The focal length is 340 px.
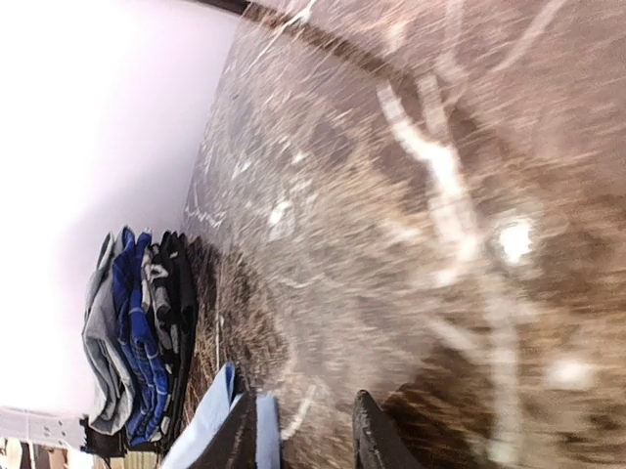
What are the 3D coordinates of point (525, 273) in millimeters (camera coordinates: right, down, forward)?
(50, 8, 63)

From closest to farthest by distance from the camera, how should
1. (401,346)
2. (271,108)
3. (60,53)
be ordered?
(401,346) → (271,108) → (60,53)

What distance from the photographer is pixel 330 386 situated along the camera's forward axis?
0.392ft

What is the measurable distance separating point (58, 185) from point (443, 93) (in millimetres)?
626

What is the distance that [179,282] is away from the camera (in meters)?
0.377

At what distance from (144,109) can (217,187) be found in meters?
0.304

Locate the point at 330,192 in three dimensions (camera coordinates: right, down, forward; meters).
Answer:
(0.011, -0.018, 0.143)

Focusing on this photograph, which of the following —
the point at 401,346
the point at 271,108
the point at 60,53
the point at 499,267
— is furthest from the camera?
the point at 60,53

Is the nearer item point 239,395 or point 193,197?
point 239,395

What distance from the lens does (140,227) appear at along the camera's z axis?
0.574 m

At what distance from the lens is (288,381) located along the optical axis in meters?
0.148

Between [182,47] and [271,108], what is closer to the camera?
[271,108]

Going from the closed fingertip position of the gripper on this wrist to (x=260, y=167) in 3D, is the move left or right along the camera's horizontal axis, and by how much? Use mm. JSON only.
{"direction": "left", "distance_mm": 31}

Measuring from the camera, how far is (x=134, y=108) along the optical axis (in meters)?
0.504

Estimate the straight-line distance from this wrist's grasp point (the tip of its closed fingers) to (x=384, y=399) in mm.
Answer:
25

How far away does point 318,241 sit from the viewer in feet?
0.477

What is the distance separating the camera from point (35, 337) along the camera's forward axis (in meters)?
0.522

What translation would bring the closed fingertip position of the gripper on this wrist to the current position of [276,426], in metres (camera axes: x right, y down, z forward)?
(-0.014, 0.043, 0.054)

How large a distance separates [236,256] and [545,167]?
213 mm

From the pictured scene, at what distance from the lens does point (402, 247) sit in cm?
10.1

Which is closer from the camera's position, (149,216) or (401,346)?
(401,346)

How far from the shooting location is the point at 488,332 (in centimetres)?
6.9

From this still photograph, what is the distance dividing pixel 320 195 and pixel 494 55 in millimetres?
94

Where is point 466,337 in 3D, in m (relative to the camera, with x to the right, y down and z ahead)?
(0.040, 0.026, 0.074)

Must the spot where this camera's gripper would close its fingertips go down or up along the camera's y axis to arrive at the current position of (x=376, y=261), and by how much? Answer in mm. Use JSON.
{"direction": "up", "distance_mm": 43}

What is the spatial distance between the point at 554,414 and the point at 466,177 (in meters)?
0.063

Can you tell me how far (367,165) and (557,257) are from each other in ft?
0.257
